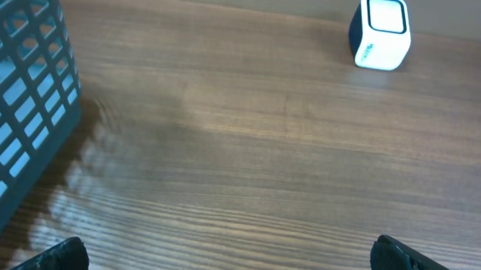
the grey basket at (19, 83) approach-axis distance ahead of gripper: 17.8 centimetres.
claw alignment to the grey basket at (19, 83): 19.1 centimetres left, 2.0 centimetres up.
